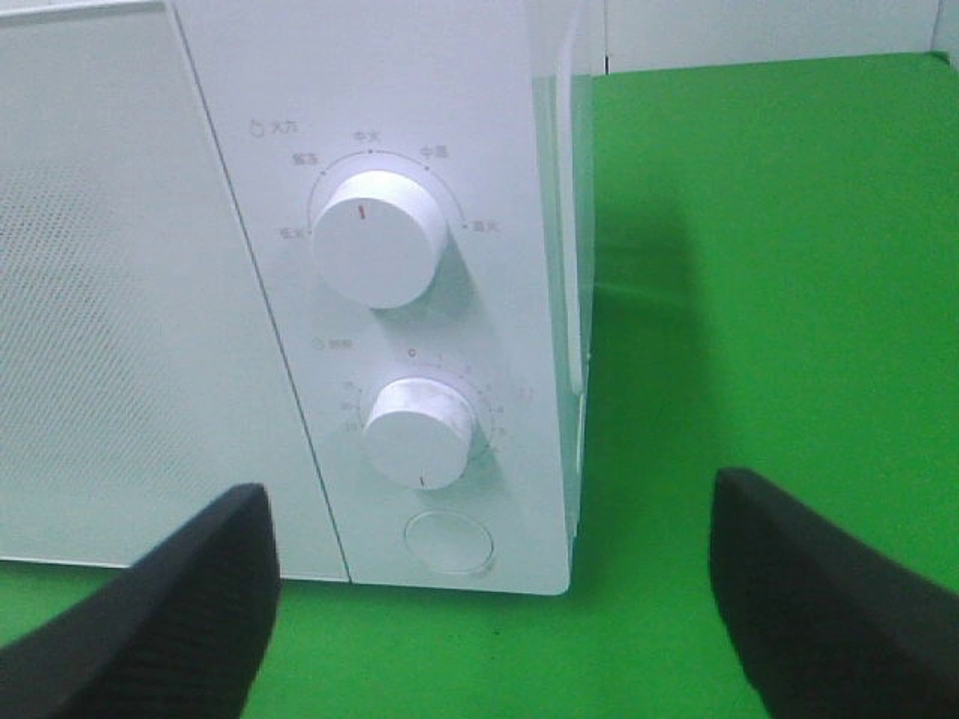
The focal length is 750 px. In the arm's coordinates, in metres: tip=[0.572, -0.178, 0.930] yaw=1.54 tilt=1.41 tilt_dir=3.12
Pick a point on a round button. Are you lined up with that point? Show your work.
Round button: at (447, 544)
Where the gripper would land if lowered vertically: below the picture
Gap right in the picture ≈ -0.012 m
Gap up in the picture ≈ 0.120 m
Picture right, in the arm's axes = (cos(yaw), sin(yaw)) = (cos(1.54), sin(1.54)) = (0.031, 1.000)
Picture up, in the arm's axes = (-sin(yaw), cos(yaw)) = (-1.000, 0.031)
Move = gap right × picture right + gap up × picture up = -0.012 × (0.031, 1.000) + 0.120 × (-1.000, 0.031) = (-0.120, -0.008) m
Goal = tip + move = (0.572, -0.178) + (-0.120, -0.008) = (0.452, -0.186) m
Length of the move = √((-0.120)² + (-0.008)²) = 0.120 m
Lined up (within 0.02 m)? 0.120 ≥ 0.02, so no
